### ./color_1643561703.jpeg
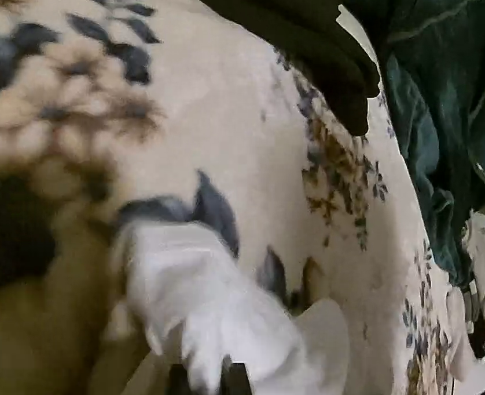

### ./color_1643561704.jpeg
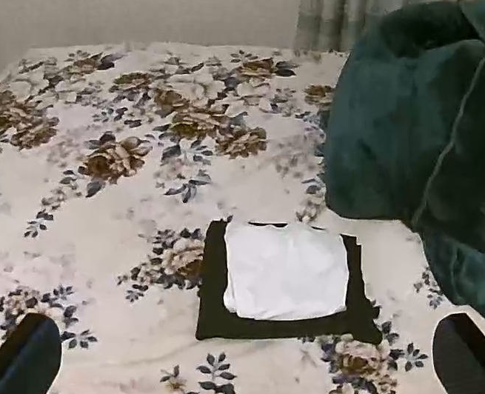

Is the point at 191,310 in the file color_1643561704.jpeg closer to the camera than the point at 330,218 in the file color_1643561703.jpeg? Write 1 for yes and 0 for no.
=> 0
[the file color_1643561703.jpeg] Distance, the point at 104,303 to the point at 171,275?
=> 1.1 in
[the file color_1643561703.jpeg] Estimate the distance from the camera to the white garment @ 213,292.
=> 5.5 in
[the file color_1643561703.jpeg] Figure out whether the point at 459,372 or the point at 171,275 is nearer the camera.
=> the point at 171,275
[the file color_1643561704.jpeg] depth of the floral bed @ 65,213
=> 37.0 in
